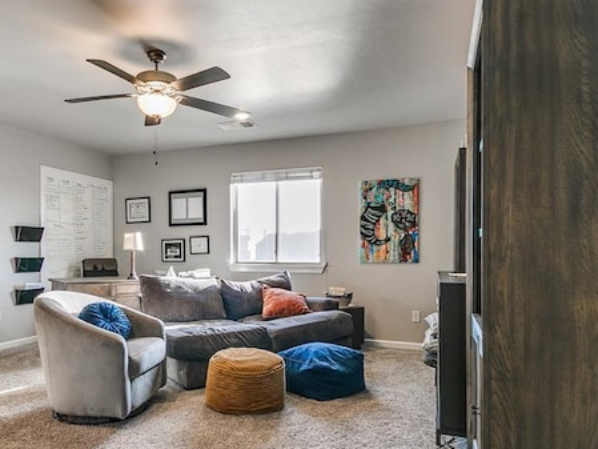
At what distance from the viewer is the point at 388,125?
5.23 meters

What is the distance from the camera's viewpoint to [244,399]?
288 cm

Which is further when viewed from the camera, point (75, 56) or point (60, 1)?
point (75, 56)

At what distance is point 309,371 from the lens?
3.28m

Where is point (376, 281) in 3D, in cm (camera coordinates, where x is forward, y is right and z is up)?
(529, 88, -67)

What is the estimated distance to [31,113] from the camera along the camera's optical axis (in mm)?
4404

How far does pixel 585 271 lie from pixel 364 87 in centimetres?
292

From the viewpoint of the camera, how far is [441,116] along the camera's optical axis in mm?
4914

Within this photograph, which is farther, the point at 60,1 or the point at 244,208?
the point at 244,208

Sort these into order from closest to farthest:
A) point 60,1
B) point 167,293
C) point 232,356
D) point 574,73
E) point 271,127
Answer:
point 574,73
point 60,1
point 232,356
point 167,293
point 271,127

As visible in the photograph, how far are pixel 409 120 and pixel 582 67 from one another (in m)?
3.73

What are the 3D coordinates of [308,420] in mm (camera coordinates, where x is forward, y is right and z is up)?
(2838, 56, -1264)

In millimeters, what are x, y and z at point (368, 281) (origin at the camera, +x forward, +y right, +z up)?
(5316, 794, -679)

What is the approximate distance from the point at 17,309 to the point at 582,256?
541 cm

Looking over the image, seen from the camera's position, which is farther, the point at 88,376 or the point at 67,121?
the point at 67,121

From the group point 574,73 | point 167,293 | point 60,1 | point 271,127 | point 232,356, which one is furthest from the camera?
point 271,127

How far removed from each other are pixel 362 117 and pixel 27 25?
10.5 ft

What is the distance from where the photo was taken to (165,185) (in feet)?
20.4

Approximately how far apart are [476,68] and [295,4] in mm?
1094

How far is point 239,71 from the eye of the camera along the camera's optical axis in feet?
11.5

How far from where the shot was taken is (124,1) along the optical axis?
245 centimetres

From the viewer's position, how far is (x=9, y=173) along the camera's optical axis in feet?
15.7

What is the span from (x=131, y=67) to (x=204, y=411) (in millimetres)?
2570
